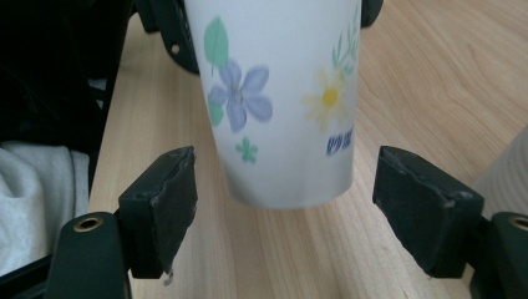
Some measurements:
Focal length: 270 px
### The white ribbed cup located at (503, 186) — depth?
0.123 metres

